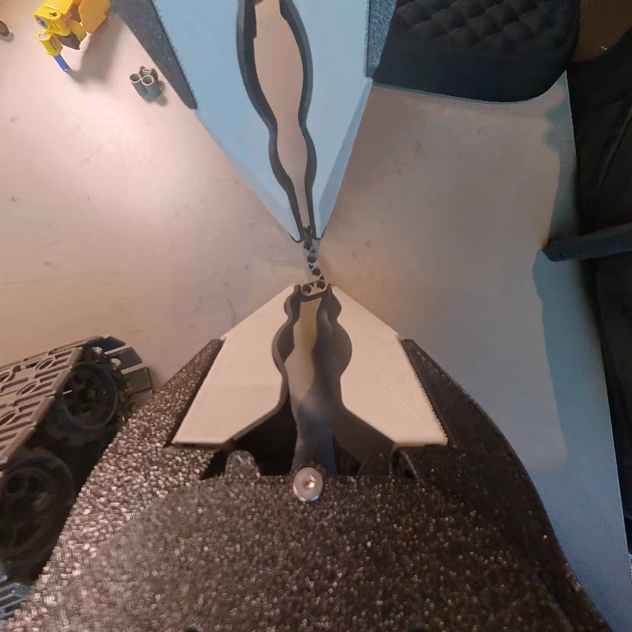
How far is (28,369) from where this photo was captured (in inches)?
4.00

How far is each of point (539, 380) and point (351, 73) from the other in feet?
0.572

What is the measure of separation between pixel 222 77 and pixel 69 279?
140 mm

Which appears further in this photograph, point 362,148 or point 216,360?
point 362,148

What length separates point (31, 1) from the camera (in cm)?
17.8

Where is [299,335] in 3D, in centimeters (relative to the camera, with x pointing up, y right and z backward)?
(-1.1, -0.9, -15.0)

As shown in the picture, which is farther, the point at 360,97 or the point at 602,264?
the point at 602,264

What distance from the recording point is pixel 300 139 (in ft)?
0.554

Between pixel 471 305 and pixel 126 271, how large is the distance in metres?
0.202

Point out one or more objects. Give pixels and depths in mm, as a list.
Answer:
- pale tabletop (102, 205): 158 mm
- small grey connector (145, 82): 165 mm
- grey tracked vehicle model (51, 393): 89 mm
- yellow brick assembly (65, 24): 156 mm

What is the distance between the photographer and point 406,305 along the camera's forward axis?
0.155m

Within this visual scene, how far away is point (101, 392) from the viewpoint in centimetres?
12.5

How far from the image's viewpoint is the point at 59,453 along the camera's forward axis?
104mm

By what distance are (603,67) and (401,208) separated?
0.151 meters

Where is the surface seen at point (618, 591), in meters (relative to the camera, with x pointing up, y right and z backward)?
(-0.139, 0.153, -0.134)

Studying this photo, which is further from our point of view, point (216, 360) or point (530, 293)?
point (530, 293)

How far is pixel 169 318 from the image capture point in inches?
5.89

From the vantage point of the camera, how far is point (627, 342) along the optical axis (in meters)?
0.127
